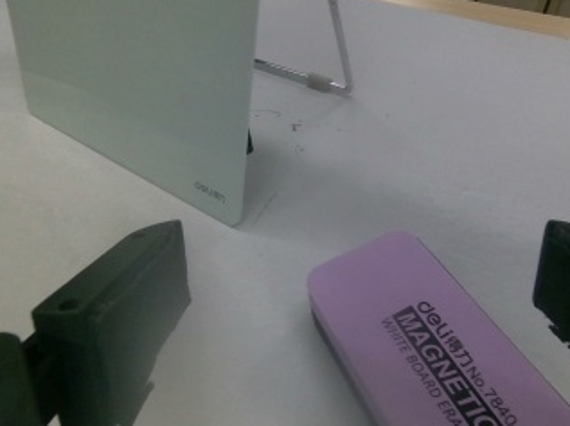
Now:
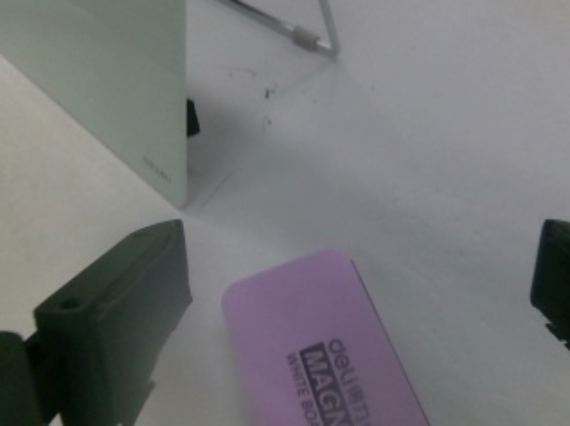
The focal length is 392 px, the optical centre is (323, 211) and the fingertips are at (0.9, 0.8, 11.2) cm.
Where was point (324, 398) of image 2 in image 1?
[426, 351]
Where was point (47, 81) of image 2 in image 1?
[88, 133]
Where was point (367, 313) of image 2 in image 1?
[444, 277]
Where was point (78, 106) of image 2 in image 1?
[122, 150]
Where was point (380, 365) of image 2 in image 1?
[469, 318]
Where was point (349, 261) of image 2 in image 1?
[416, 239]
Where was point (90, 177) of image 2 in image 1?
[139, 209]
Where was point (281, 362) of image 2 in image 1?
[377, 326]
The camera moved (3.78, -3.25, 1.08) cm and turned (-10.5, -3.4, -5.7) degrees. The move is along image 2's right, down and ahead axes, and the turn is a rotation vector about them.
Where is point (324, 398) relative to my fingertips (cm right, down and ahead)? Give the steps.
Same point in image 1: (426, 351)
Lens distortion: small
With the camera's turn undone = (426, 351) rotated by (10.5, 3.4, 5.7) degrees = (435, 286)
Parallax in y = 286 - 398 = -112 px
Pixels from centre = 286 - 211 = 75 px
Depth = (focal length · move down - pixels from centre · move ahead) / parallax = (392 · (-3.25) - 75 · 1.08) / (-112) = (-1274 - 81) / (-112) = -1355 / (-112) = 12.1 cm
Right of the camera = (x - centre x) · depth / focal length = (324 - 323) · 12.1 / 392 = 0.0 cm
Down from the camera = (y - centre y) · depth / focal length = (398 - 211) · 12.1 / 392 = 5.8 cm
From the fingertips = (right, down, depth) - fingertips = (0.0, 5.8, 12.1) - (0.9, 0.8, 11.2) = (-0.9, 5.0, 0.9) cm
Would the fingertips close on that exact spot? no
